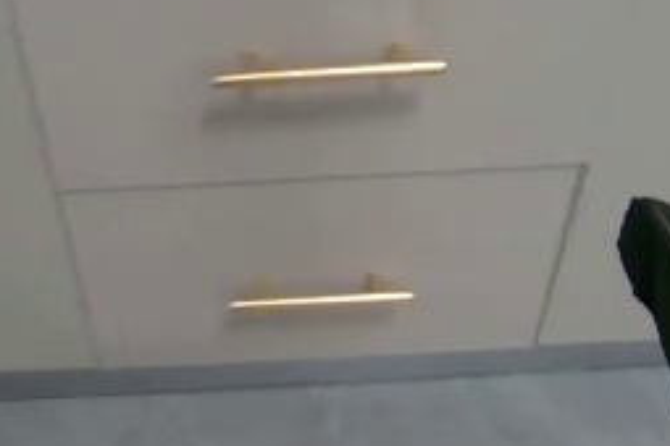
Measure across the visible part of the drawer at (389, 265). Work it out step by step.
Real span ≈ 40.1 cm
Edges: (84, 281), (556, 257)
Span in the image = √((556 - 84)² + (281 - 257)²) = 473 px
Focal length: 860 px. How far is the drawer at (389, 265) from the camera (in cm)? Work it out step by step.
Distance = focal length × real span / span in the image = 860 × 40.1 / 473 = 72.9 cm
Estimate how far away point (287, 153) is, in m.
0.633
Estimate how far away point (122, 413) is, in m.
0.815
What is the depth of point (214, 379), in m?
0.839
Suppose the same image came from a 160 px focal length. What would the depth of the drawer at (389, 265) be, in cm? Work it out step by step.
Distance = focal length × real span / span in the image = 160 × 40.1 / 473 = 13.6 cm
